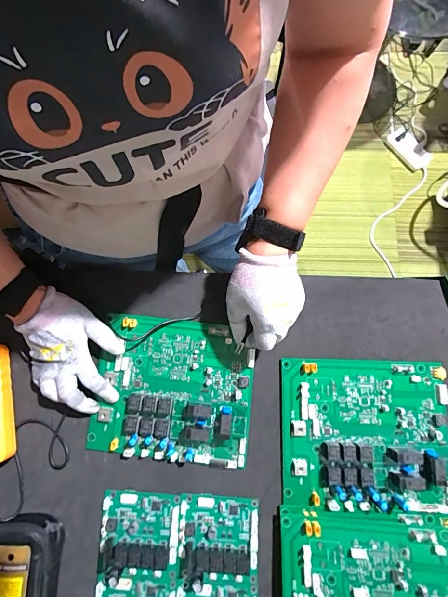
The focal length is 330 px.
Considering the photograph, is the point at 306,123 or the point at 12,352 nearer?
the point at 306,123

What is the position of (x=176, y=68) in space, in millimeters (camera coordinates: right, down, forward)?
(-27, -129, 179)

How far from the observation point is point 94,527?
413 millimetres

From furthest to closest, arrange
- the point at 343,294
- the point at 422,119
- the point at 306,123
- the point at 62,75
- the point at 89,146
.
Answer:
the point at 422,119 → the point at 343,294 → the point at 306,123 → the point at 89,146 → the point at 62,75

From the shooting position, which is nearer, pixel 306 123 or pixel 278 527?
pixel 306 123

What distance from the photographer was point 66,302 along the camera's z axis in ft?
1.290

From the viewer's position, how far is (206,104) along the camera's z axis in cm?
20.5

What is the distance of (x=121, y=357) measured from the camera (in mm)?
433

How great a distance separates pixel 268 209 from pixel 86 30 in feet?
0.738

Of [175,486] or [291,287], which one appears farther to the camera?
[175,486]

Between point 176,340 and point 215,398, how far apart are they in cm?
9.0

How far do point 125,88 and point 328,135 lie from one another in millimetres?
202

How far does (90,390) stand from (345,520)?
1.113 feet

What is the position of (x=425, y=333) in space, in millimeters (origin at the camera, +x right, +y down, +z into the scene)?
(260, 45, 449)

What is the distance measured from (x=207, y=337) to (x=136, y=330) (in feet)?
0.316

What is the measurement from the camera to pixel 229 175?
1.202 feet

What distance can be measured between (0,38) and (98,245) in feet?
0.782

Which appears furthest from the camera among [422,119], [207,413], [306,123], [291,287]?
[422,119]

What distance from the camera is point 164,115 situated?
0.204 m

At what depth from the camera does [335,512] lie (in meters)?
0.415

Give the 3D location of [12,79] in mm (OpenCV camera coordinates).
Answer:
(-112, -116, 165)

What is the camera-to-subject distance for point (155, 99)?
19.3 centimetres

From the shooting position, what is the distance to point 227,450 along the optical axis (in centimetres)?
42.6
